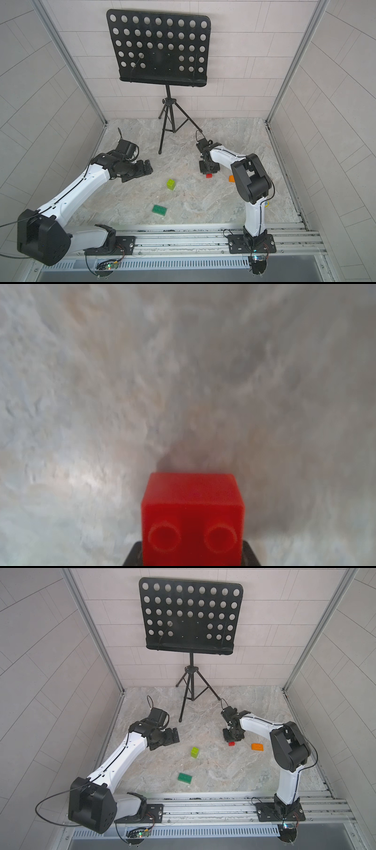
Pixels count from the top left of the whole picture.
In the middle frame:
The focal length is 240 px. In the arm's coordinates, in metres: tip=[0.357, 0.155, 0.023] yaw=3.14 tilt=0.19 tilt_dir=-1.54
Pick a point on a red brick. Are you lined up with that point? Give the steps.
Red brick: pixel (192, 540)
Where the gripper would land: (189, 551)
Offset right in the picture ≈ 0.001 m
Offset up in the picture ≈ 0.021 m
Picture right, in the arm's axes = (cos(yaw), sin(yaw)) = (cos(3.14), sin(3.14)) = (-1.000, 0.002)
Picture up, in the arm's axes = (-sin(yaw), cos(yaw)) = (-0.002, -1.000)
Move = offset right · picture right + offset up · picture up = 0.001 · (-1.000, 0.002) + 0.021 · (-0.002, -1.000) = (-0.001, -0.021) m
New position = tip + move = (0.357, 0.155) + (-0.001, -0.021) = (0.356, 0.134) m
Length of the move = √((-0.001)² + (-0.021)²) = 0.021 m
Lined up (within 0.02 m)? 0.021 ≥ 0.02, so no
